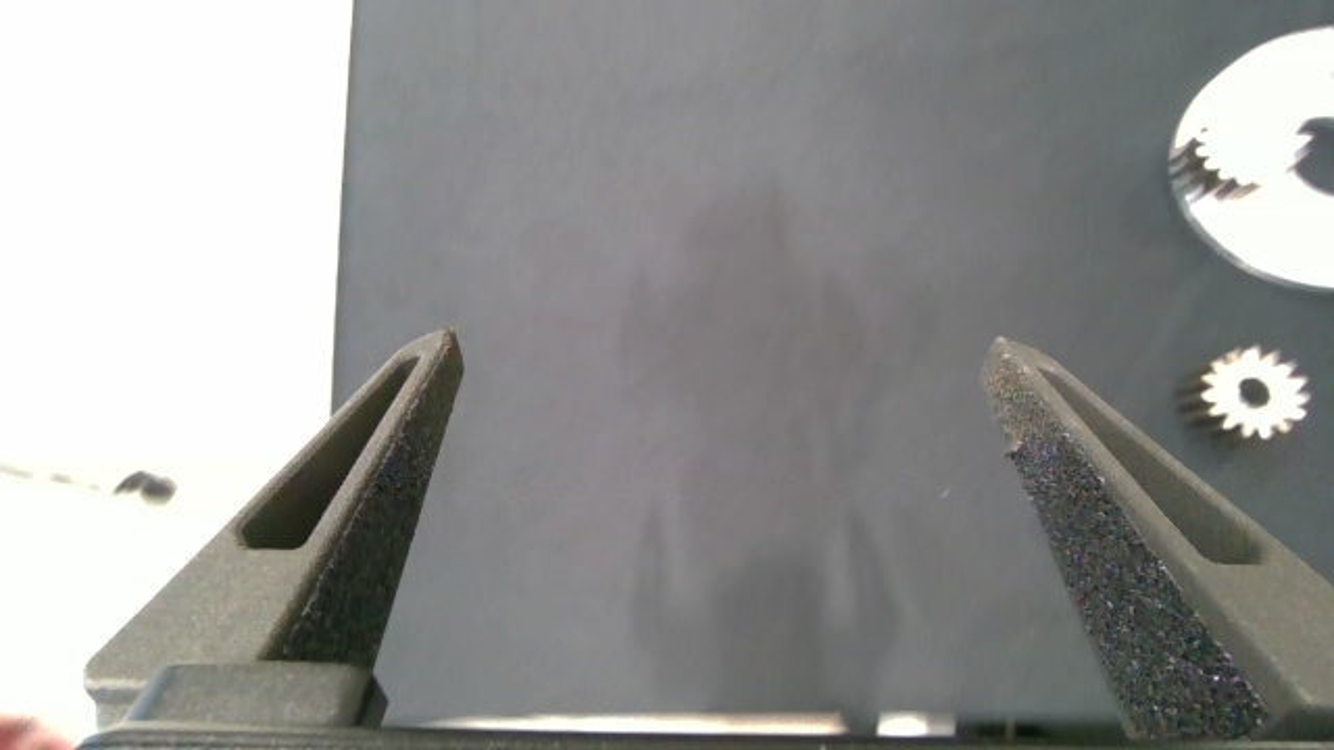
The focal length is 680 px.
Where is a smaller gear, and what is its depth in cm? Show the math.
Location: (1253, 396)
Edge pixels: (1240, 434), (1264, 354)
Size in pixels = √((1264 - 1240)² + (434 - 354)²) = 84 px
True size ≈ 4.1 cm
Depth = focal length × true size / size in pixels = 680 × 4.1 / 84 = 33.2 cm
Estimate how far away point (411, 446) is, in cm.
9.9
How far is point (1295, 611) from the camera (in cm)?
7.1
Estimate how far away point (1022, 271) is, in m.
0.364
